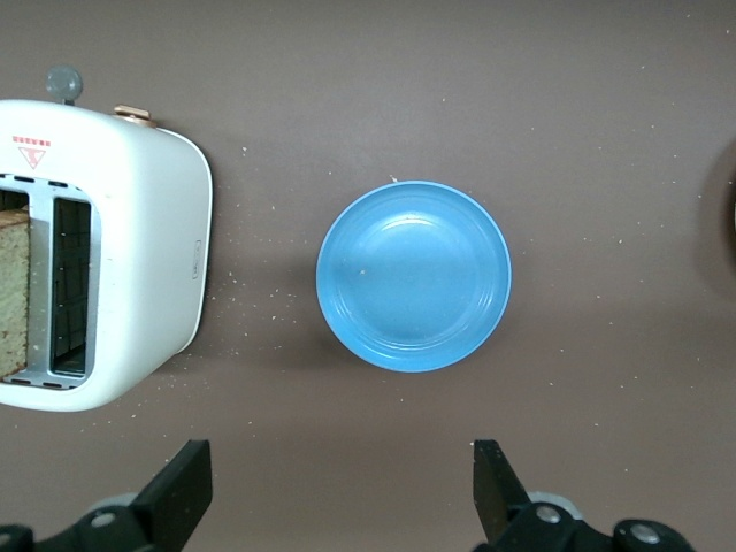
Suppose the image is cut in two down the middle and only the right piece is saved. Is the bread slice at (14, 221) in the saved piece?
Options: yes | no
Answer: no
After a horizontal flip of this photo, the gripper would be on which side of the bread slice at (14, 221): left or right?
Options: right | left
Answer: left
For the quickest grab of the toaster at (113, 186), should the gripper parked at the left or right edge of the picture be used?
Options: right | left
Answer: left
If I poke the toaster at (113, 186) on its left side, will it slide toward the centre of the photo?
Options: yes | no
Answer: yes
